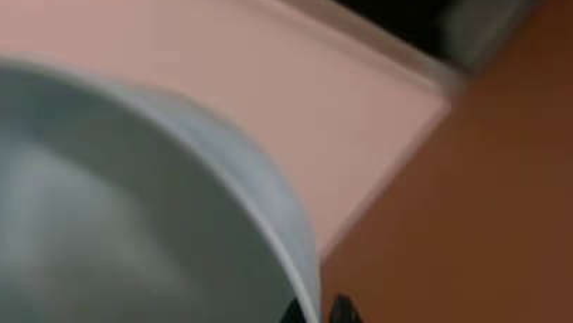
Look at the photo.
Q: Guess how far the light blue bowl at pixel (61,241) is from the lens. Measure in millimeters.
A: 142 millimeters.
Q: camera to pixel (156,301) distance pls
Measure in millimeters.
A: 145 millimeters.
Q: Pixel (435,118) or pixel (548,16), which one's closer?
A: Pixel (548,16).
